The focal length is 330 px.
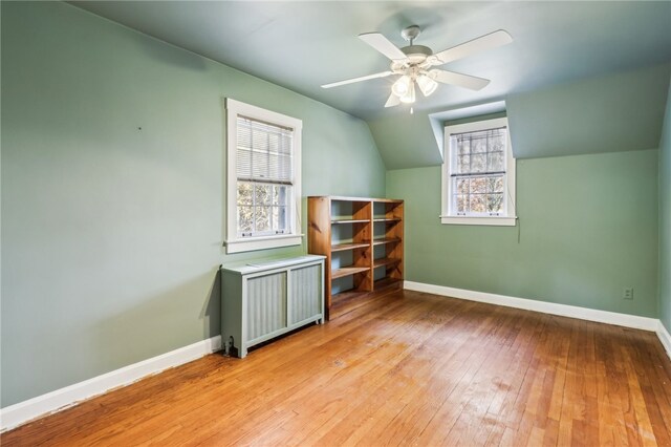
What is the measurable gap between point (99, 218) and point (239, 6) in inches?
69.7

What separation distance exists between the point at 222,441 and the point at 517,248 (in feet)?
13.5

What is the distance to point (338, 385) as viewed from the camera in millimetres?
2479

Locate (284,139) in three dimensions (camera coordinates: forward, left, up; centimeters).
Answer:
(383, 58, 97)

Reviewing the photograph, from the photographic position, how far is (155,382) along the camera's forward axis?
2551mm

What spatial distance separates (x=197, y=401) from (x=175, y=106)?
2.31 m

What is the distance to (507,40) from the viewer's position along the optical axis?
75.9 inches

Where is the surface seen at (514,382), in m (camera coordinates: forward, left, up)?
(2.54, -1.36, -1.21)

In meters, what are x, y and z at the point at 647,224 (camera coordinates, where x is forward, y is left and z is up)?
(3.67, -3.43, -0.01)

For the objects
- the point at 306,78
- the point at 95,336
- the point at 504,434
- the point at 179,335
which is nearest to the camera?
the point at 504,434

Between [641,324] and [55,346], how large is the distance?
17.9 feet

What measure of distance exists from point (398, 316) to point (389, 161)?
257 centimetres

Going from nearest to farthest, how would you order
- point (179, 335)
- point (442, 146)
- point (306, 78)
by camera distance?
point (179, 335) < point (306, 78) < point (442, 146)

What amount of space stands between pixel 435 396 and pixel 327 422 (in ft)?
2.66

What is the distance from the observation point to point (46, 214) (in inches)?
85.5

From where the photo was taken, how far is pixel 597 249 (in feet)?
13.0

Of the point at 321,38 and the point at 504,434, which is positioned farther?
the point at 321,38

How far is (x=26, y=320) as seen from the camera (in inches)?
82.8

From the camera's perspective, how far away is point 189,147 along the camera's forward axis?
292cm

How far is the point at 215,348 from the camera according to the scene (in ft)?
10.2

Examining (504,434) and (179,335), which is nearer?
(504,434)

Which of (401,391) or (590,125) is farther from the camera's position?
(590,125)

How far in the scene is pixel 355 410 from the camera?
7.13 ft
